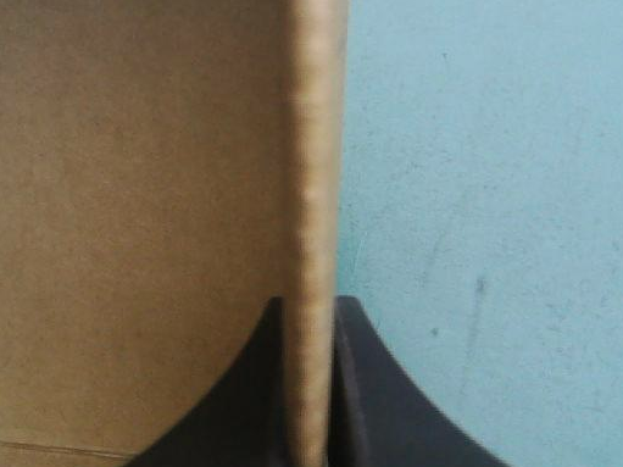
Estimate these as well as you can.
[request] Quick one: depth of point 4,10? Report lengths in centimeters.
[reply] ~16.0 centimeters
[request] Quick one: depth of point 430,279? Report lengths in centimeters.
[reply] ~35.4 centimeters
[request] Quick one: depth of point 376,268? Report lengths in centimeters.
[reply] ~35.6 centimeters
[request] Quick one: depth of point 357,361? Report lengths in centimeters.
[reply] ~9.5 centimeters
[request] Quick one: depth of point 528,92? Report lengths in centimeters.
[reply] ~37.1 centimeters
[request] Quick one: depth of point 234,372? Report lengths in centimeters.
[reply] ~9.1 centimeters
